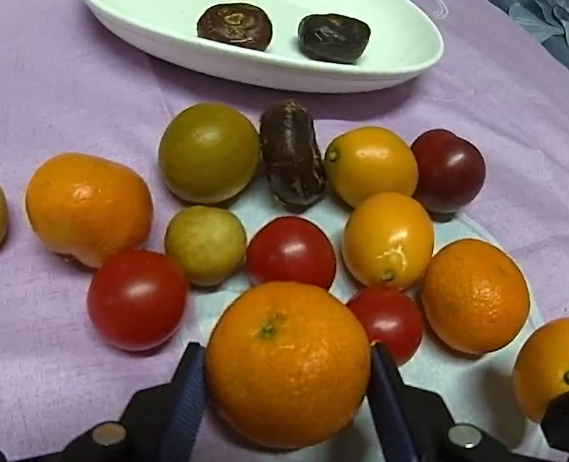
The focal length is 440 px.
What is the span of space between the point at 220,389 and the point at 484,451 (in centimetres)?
6.5

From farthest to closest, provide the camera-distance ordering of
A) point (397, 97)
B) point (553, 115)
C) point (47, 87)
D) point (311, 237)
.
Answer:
point (553, 115) > point (397, 97) > point (47, 87) > point (311, 237)

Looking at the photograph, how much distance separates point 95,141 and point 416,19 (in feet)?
0.855

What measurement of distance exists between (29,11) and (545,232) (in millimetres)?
357

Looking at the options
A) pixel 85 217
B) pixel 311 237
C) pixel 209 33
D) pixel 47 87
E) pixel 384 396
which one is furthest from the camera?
pixel 209 33

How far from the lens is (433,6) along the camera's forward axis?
41.2cm

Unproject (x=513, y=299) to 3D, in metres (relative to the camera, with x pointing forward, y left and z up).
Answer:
(0.139, -0.082, -0.024)

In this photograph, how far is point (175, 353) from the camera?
130 mm

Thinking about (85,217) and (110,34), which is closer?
(85,217)

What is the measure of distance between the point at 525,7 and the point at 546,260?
111.2 cm

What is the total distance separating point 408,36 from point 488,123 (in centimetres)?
9.0

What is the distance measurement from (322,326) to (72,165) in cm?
8.8

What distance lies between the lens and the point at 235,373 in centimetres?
10.1

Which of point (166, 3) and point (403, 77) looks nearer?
point (403, 77)

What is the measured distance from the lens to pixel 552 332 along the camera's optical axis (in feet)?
0.368

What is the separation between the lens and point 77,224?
0.389ft

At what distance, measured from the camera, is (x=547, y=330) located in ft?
0.376

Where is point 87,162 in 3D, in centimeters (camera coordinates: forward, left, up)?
(12.6, 6.1, 2.2)

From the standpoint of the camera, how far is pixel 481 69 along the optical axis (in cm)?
33.9

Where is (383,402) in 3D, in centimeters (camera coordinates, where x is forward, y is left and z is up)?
(9.8, -2.4, -4.1)

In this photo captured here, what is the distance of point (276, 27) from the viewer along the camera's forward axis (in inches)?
11.15

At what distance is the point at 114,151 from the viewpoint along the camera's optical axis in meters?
0.175

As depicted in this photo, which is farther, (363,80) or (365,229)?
(363,80)
